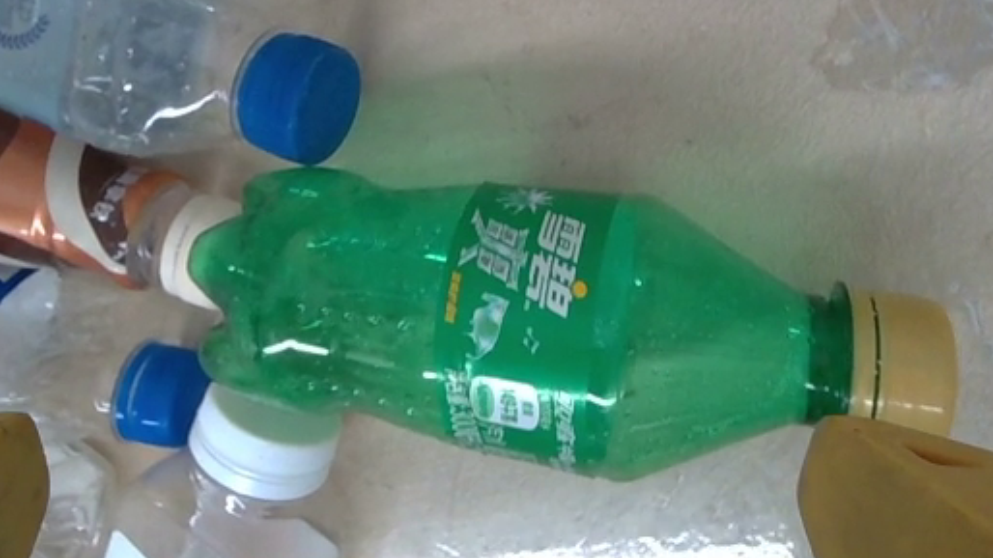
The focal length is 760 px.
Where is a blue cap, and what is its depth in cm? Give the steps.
Position in the image: (298, 89)
Opposite edges: (277, 156), (317, 39)
Size in the image = sqrt((317 - 277)^2 + (156 - 39)^2) = 124 px
Real size: about 3.1 cm
Distance = focal length * real size / size in the image = 760 * 3.1 / 124 = 19.0 cm
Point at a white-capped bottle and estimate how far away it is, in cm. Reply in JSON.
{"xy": [221, 557], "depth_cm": 20.4}
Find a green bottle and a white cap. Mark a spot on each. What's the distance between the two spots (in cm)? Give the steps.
Green bottle: pixel (568, 331), depth: about 14.3 cm
White cap: pixel (263, 450), depth: about 19.7 cm
Gap in the image plane: about 8.0 cm
Depth gap = 19.7 - 14.3 = 5.4 cm
Straight-line distance = sqrt(gap in the image plane^2 + depth gap^2) = sqrt(8.0^2 + 5.4^2) = 9.7 cm
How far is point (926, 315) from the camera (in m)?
0.141
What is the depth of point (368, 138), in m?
0.223
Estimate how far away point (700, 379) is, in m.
0.142
